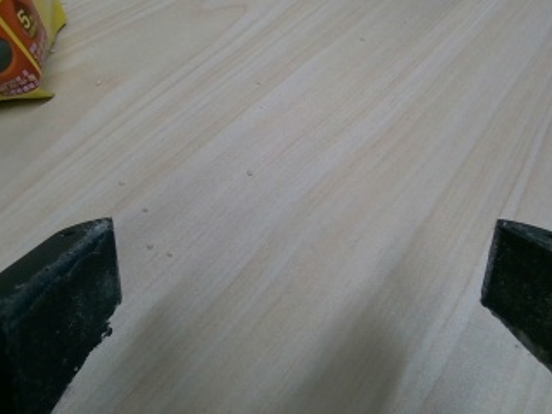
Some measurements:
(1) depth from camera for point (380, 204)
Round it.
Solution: 0.14 metres
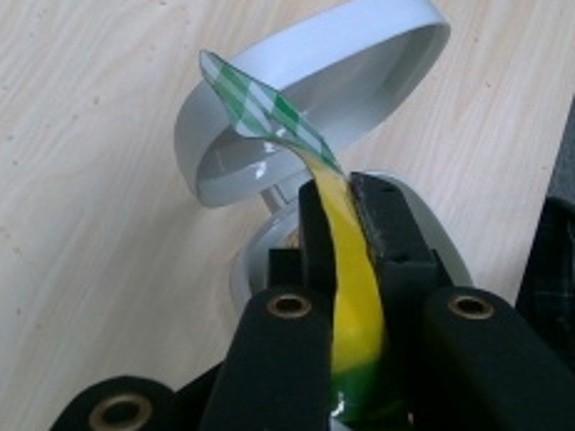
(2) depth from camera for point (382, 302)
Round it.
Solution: 0.08 metres
